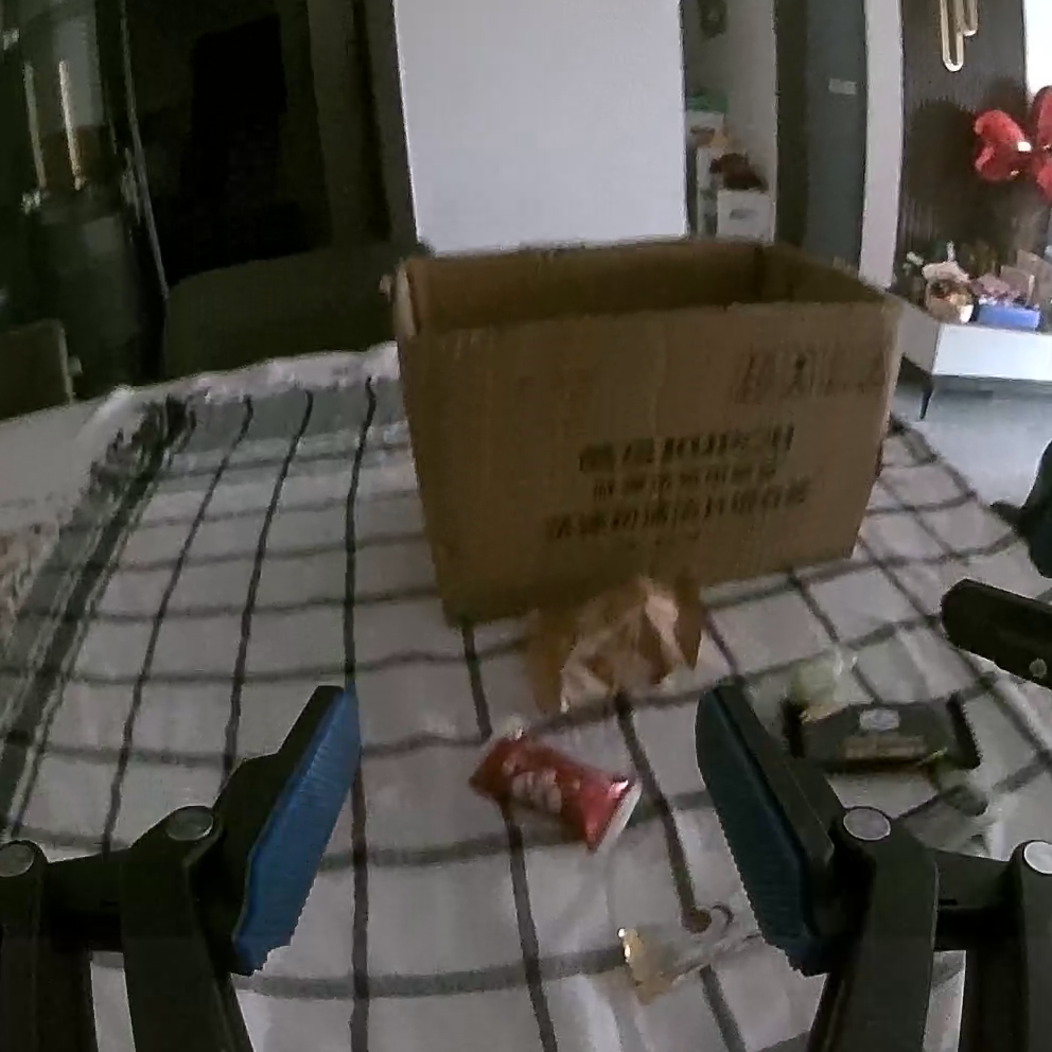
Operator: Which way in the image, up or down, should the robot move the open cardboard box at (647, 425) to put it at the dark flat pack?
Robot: Down.
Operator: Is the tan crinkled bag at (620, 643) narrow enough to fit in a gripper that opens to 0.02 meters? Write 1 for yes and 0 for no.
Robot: 0
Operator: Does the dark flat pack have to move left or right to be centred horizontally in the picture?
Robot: Left.
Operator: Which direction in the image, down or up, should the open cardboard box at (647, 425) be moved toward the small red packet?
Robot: Down.
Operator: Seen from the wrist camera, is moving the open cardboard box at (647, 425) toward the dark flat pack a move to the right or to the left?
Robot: Right.
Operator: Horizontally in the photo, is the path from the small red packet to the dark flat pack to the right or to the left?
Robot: Right.
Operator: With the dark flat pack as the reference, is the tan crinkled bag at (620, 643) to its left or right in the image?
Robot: Left.
